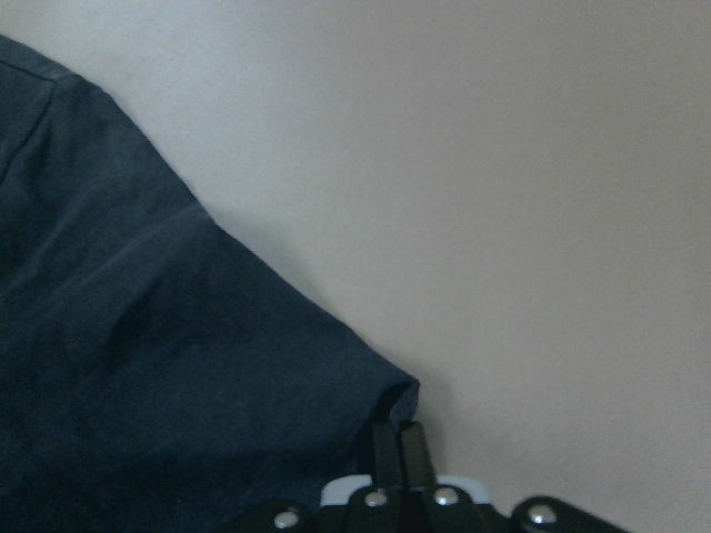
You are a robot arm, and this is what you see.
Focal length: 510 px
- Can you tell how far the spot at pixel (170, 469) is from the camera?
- 0.179 m
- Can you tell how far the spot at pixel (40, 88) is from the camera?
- 0.236 m
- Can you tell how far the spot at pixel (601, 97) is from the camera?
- 0.220 m
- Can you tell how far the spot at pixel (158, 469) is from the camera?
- 0.179 m
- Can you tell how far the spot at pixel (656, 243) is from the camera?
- 0.187 m
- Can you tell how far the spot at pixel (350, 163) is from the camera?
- 0.214 m
